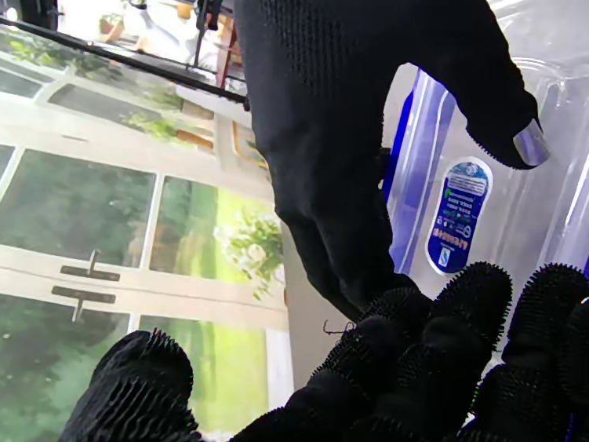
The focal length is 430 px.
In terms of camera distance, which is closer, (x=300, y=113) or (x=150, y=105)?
(x=300, y=113)

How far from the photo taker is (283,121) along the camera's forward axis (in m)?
0.14

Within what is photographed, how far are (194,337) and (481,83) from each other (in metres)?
0.53

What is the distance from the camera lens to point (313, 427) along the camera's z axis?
9.1cm

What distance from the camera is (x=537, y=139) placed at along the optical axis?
0.12 meters

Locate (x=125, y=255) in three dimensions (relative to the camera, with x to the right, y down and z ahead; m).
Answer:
(-0.233, 0.049, 0.622)

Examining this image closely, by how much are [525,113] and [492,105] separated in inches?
0.42

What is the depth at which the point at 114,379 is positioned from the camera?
8.9 centimetres

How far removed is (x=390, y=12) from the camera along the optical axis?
0.11 meters

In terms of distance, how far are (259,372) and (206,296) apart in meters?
0.14

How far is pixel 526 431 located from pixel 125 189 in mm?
710

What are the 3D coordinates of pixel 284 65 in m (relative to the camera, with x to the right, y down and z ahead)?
(-0.003, -0.049, 0.137)

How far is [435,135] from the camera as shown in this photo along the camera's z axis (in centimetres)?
21.6

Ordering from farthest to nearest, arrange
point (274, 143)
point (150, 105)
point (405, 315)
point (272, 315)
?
point (150, 105) > point (272, 315) > point (274, 143) > point (405, 315)

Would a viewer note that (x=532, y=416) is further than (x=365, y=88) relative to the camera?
No

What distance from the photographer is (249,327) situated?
2.043 ft

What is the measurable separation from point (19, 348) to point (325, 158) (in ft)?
1.57

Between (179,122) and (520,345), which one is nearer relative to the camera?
(520,345)

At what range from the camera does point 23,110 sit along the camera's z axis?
0.73 meters

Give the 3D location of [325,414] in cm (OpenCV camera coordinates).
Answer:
(0.7, 4.3, 9.4)

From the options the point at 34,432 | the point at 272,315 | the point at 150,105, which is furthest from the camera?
the point at 150,105

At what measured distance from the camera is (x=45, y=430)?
1.425 feet

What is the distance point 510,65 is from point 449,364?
0.272 feet
